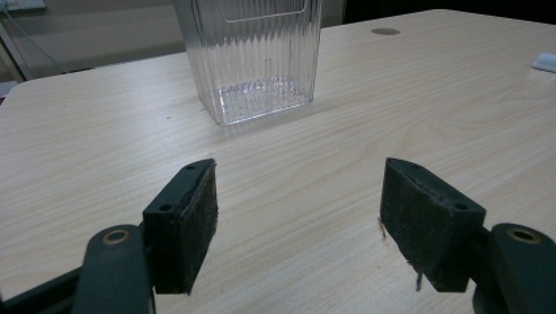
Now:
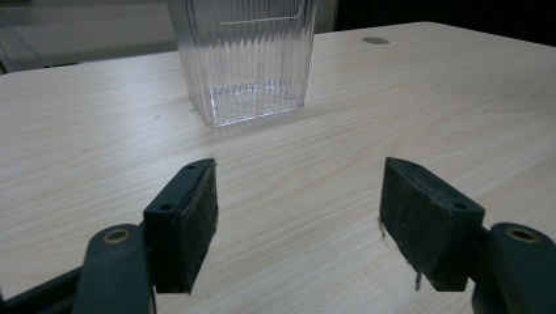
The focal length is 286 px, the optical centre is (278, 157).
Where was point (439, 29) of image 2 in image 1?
[453, 16]
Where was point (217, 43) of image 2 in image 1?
[223, 42]
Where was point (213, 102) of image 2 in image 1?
[222, 101]
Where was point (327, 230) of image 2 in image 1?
[338, 226]
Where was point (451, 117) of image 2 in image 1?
[466, 106]
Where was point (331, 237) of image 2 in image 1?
[342, 232]
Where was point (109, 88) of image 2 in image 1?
[122, 91]
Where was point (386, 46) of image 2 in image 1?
[396, 37]
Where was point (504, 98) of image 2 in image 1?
[522, 85]
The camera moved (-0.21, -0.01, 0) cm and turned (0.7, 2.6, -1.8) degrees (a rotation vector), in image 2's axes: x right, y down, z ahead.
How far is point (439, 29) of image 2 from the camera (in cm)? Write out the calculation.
In image 1: (453, 16)
Lens distortion: small
Corrected for the turn = (453, 16) rotated by (-0.7, -2.6, 1.8) degrees = (439, 29)
Disparity in x = 439 - 439 = 0 px, too small to triangulate
Depth ≈ 59.3 cm
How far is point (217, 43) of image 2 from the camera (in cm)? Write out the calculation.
In image 1: (223, 42)
Lens distortion: small
Corrected for the turn = (223, 42) rotated by (-0.7, -2.6, 1.8) degrees = (213, 43)
Disparity in x = 213 - 217 = -4 px, too small to triangulate
Depth ≈ 20.6 cm
